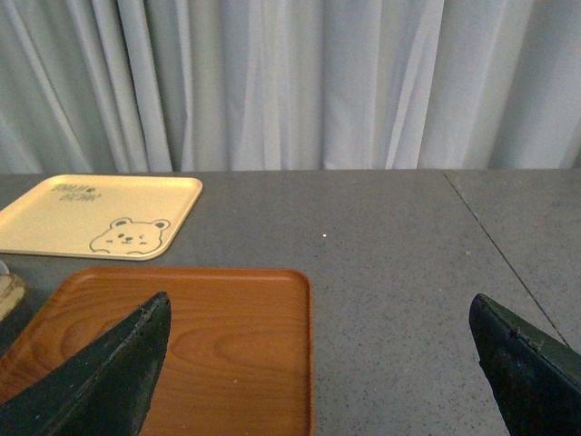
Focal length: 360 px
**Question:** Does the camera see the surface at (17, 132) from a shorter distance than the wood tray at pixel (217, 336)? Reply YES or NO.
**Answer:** NO

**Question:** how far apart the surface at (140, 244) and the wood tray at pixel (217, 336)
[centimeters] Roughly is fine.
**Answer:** Around 22 centimeters

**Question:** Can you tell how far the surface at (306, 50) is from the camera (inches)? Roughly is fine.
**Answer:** Around 24 inches

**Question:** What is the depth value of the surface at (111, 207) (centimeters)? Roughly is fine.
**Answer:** Around 61 centimeters

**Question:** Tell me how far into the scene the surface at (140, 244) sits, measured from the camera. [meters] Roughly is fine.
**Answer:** Around 0.52 meters

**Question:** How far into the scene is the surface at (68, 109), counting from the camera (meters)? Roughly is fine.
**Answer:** Around 0.66 meters

